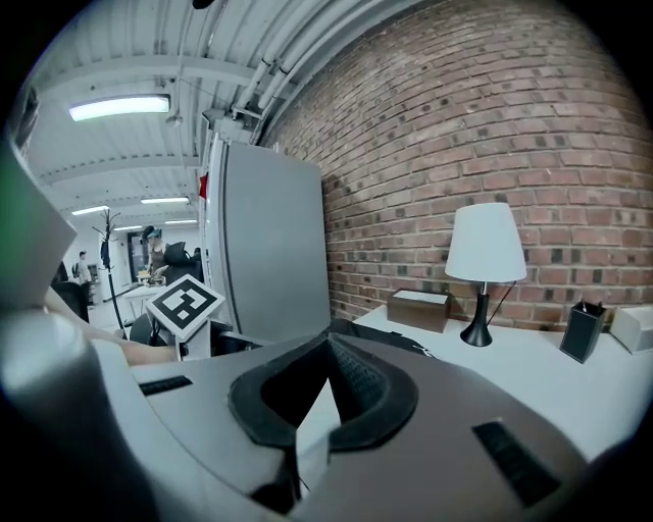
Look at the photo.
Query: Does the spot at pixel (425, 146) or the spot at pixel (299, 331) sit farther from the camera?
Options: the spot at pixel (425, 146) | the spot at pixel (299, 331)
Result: the spot at pixel (299, 331)
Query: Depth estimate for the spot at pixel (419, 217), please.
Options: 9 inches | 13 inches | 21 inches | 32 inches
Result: 21 inches
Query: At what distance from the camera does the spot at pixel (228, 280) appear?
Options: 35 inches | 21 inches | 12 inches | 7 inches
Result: 21 inches
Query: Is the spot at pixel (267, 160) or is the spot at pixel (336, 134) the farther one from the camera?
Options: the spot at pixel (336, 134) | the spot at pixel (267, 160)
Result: the spot at pixel (336, 134)
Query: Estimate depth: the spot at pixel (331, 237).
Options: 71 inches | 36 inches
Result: 36 inches
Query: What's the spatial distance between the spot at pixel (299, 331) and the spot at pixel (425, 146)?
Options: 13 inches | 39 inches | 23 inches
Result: 39 inches
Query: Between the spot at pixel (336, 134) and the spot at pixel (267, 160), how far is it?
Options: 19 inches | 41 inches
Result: 19 inches
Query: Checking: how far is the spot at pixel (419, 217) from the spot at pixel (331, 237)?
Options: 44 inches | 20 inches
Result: 20 inches
